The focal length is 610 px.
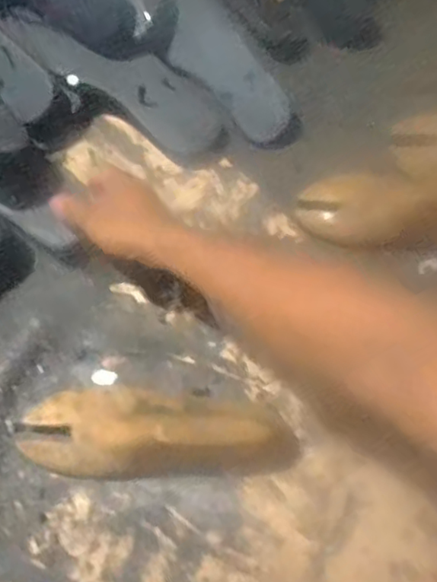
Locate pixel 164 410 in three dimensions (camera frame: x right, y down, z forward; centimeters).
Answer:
(-4.7, 10.5, 55.0)

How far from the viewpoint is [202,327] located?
625 mm

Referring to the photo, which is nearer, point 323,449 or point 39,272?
point 323,449

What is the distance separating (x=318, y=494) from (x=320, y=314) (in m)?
0.25

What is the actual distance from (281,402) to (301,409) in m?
0.02

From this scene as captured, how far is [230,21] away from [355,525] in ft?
1.73

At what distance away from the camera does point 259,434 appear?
20.42 inches

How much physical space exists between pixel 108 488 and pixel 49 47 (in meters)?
0.45

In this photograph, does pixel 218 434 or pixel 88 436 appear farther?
pixel 88 436

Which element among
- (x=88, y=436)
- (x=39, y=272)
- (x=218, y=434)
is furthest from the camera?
(x=39, y=272)

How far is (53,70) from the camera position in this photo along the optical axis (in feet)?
2.11

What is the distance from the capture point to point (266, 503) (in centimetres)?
56.6

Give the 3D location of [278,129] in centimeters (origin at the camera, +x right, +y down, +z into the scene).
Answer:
(6.5, -17.6, 64.7)

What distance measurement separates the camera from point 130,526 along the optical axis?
1.876 feet

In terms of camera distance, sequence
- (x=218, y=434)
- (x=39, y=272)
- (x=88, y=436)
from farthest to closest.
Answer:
(x=39, y=272), (x=88, y=436), (x=218, y=434)

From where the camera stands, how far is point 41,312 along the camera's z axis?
0.63 metres

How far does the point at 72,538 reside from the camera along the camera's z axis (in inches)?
22.71

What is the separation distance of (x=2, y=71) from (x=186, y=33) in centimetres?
19.8

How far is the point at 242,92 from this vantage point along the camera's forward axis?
65.2cm

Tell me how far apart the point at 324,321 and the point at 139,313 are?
28.7 centimetres

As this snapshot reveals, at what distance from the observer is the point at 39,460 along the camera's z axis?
0.58 meters

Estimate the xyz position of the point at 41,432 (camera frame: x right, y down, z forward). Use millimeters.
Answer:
(-162, 130, 582)

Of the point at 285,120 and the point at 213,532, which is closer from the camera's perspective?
the point at 213,532
